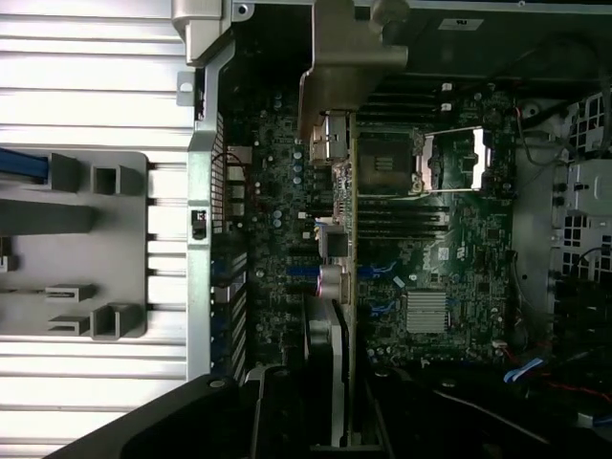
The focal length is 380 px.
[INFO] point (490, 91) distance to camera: 40.1 centimetres
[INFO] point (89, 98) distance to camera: 41.6 centimetres
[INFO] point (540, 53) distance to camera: 33.2 centimetres
